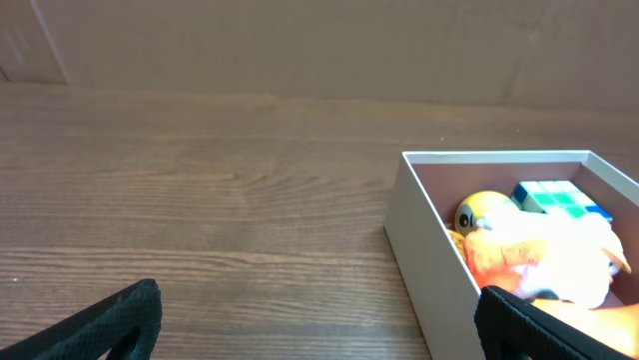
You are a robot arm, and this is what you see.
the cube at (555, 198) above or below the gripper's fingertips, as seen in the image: above
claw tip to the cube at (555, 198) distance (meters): 0.307
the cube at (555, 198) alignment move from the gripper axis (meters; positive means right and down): (0.223, 0.076)
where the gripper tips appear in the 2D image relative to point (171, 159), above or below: below
